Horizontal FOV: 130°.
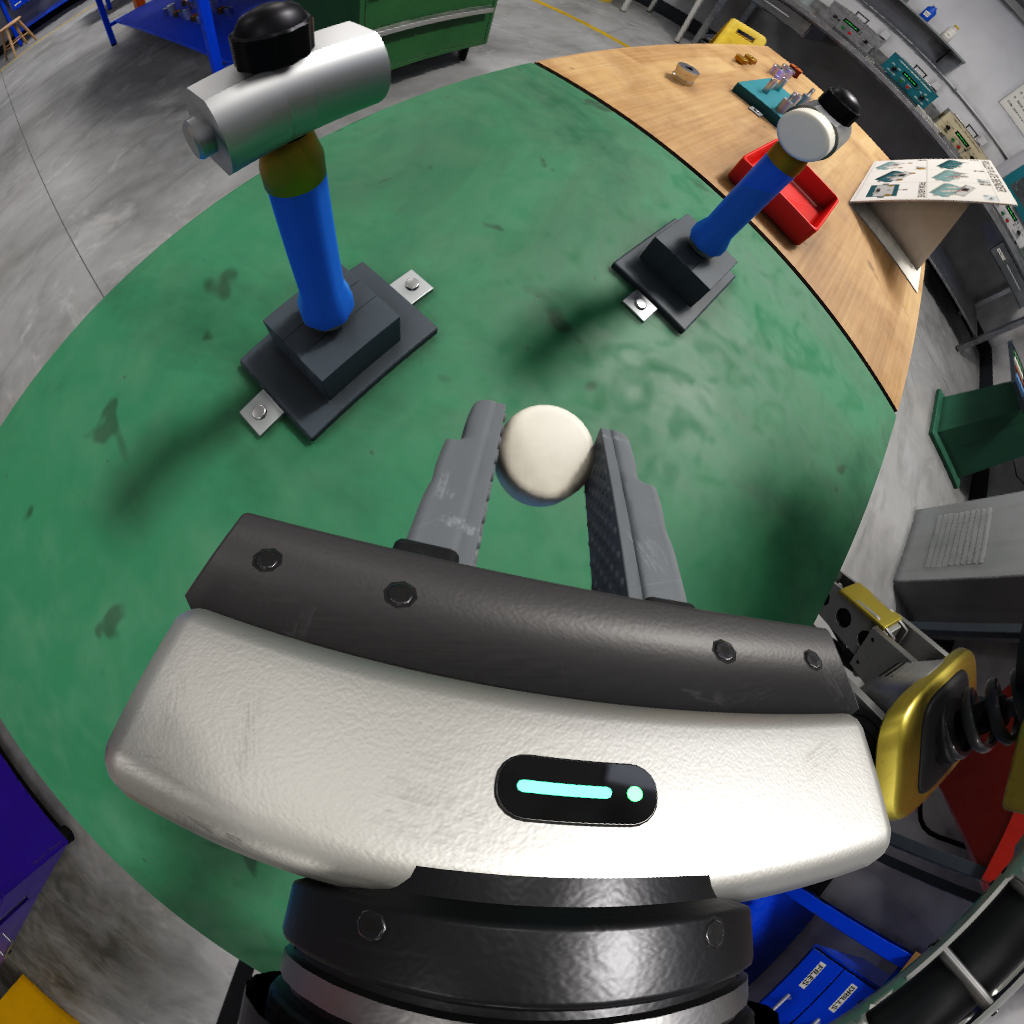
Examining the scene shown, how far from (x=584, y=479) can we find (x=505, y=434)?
0.094ft

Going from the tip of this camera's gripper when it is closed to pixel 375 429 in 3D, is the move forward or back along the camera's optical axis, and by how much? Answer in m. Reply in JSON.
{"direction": "forward", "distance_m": 0.117}

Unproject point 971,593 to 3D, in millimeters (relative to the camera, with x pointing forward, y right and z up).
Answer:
(1072, 1775, -315)

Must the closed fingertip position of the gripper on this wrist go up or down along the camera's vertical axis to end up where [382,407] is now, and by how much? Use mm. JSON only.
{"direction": "up", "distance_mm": 41}

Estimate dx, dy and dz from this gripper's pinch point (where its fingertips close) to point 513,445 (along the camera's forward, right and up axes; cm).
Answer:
(-1.0, -1.1, -0.3)

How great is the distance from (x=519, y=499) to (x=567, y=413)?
0.03m

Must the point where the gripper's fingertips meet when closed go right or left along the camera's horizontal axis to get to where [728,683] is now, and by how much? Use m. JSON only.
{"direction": "right", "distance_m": 0.021}

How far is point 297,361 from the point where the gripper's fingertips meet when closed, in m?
0.17

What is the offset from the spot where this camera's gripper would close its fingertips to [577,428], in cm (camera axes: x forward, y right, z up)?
(-0.8, 0.9, 0.3)

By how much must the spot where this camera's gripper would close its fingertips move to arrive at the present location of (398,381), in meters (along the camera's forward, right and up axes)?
(0.124, -0.084, 0.059)

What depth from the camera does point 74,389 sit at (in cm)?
21.8

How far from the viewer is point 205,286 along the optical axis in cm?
25.1

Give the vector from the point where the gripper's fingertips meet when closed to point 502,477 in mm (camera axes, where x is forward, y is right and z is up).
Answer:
(-6, -15, -13)

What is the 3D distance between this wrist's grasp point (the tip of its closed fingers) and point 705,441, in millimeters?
220

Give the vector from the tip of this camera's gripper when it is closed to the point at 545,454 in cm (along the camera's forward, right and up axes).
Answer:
(-1.0, -0.1, -0.6)

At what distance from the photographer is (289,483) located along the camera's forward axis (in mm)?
252

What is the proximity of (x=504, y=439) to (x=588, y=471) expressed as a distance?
0.094 ft

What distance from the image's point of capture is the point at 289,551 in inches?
2.41

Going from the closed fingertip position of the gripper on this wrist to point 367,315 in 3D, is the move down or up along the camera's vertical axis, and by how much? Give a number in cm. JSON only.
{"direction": "up", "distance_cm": 9.0}

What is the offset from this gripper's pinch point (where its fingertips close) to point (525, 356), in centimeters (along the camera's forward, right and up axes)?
(14.5, -0.2, 8.2)
